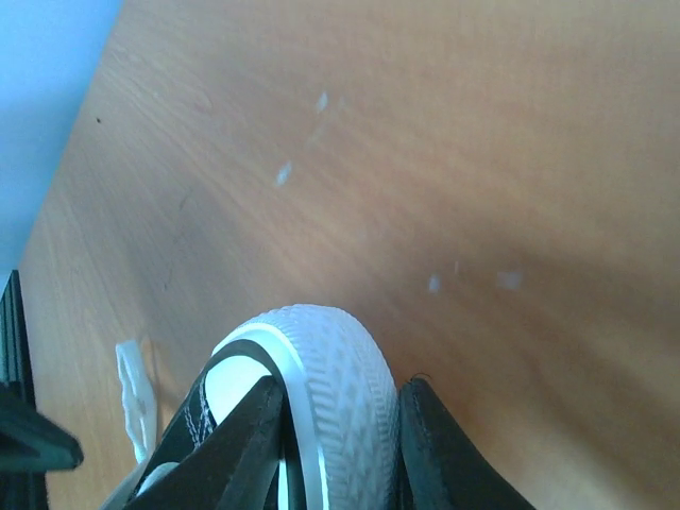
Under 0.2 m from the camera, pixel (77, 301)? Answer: No.
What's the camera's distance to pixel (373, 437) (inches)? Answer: 3.1 in.
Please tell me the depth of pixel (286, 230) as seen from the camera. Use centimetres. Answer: 19.3 cm.
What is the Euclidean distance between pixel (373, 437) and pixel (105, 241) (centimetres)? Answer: 34.7 cm.
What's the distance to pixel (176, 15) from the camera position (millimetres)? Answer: 343 mm.
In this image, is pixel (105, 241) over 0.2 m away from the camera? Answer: Yes.
